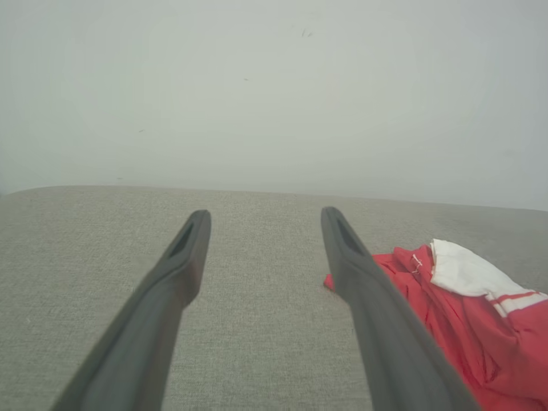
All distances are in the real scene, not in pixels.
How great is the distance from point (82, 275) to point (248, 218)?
0.197 meters

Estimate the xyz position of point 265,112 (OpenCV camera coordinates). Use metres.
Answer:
(-0.017, -0.187, 0.559)

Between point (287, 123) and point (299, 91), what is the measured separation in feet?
0.218

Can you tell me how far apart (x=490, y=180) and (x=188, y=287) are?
0.833 meters

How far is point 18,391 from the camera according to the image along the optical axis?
0.609 ft

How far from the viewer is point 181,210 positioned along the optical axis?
396 millimetres

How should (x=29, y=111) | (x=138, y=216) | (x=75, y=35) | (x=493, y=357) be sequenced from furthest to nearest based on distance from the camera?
(x=29, y=111), (x=75, y=35), (x=138, y=216), (x=493, y=357)

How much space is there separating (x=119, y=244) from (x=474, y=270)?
0.365 meters

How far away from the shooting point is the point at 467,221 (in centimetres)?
44.5

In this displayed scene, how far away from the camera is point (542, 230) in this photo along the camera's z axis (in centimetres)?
44.9

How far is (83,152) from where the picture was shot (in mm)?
578

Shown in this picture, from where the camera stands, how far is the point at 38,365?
202mm

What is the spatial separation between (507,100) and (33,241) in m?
0.872

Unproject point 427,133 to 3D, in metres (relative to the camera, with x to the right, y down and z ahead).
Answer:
(0.340, -0.160, 0.605)

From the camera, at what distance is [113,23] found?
1.522ft

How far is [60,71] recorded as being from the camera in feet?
1.627

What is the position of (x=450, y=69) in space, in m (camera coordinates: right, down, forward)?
(0.356, -0.275, 0.539)

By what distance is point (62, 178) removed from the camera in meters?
0.604

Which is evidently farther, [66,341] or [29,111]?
[29,111]

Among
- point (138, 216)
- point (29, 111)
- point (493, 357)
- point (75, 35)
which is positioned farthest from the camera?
point (29, 111)

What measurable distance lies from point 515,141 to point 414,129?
0.878 ft

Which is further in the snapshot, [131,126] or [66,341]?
[131,126]

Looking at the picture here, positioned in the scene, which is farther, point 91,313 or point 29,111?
point 29,111
